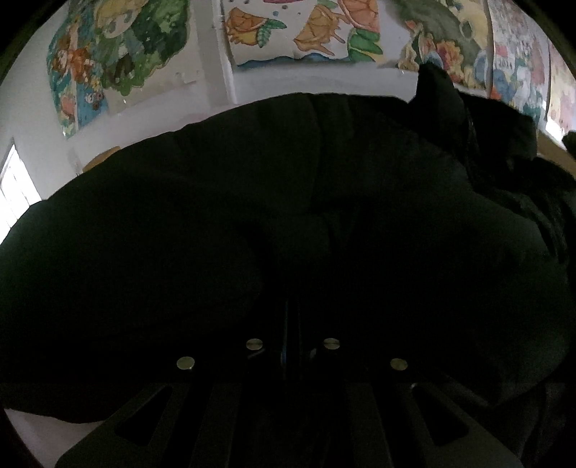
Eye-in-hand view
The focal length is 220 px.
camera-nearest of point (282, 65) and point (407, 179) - Point (407, 179).
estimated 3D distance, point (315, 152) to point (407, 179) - 7.0 cm.
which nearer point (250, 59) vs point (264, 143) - Point (264, 143).
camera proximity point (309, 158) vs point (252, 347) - Point (252, 347).
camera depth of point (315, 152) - 14.9 cm.
